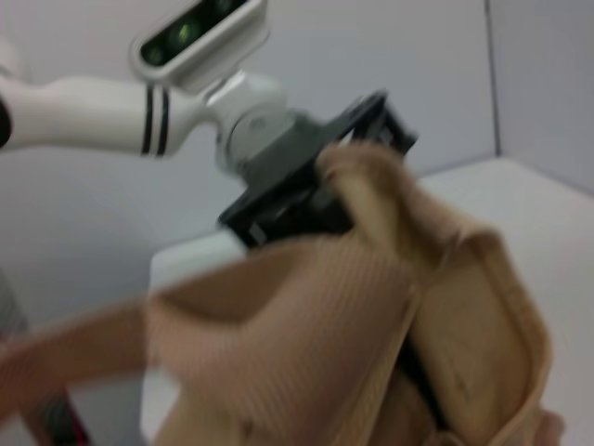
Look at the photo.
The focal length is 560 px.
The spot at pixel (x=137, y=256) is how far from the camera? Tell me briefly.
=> Around 0.868 meters.
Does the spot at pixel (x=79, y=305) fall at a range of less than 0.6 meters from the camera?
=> No
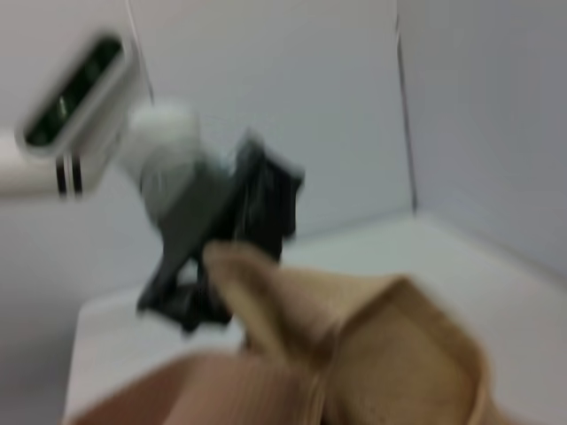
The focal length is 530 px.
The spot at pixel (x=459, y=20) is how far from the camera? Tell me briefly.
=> Around 0.709 meters.
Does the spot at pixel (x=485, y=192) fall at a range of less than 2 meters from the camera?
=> Yes
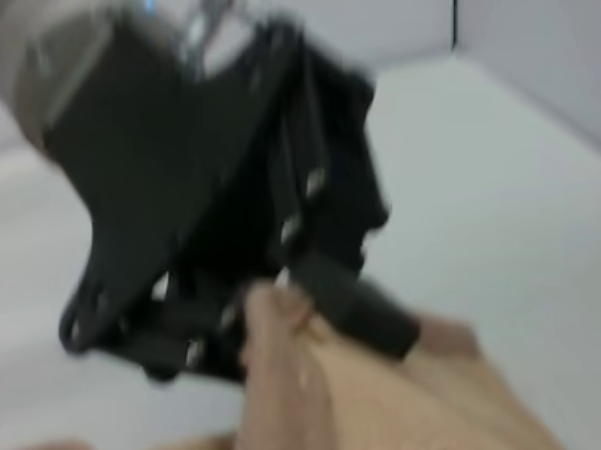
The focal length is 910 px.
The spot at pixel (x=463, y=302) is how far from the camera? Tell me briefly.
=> Around 0.602 meters.
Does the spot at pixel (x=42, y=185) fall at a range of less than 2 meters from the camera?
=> Yes
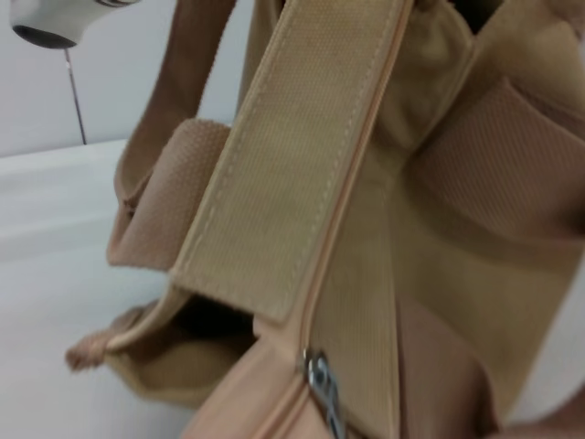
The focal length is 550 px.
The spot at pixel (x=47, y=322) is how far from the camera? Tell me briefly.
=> Around 0.456 meters.
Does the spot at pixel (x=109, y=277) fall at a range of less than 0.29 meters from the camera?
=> No
